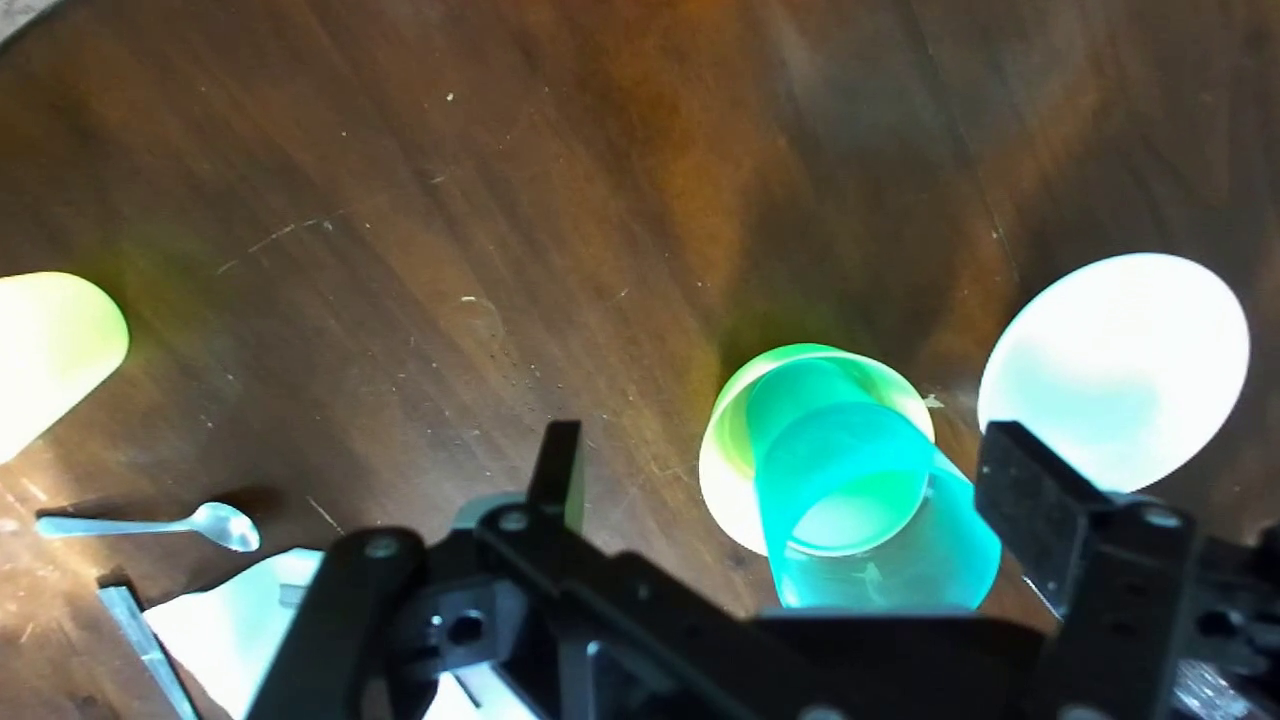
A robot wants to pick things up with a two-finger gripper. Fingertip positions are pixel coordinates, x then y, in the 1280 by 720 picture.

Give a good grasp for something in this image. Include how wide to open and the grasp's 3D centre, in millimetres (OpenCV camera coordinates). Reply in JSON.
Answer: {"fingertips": [[882, 477], [965, 415]], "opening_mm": 43, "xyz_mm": [119, 35, 313]}

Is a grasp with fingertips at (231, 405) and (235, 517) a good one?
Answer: No

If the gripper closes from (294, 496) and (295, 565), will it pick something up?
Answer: No

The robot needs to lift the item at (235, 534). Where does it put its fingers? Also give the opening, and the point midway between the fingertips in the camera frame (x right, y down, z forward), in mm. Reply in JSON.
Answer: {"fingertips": [[236, 487], [240, 557]], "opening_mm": 47, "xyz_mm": [-231, 89, 417]}

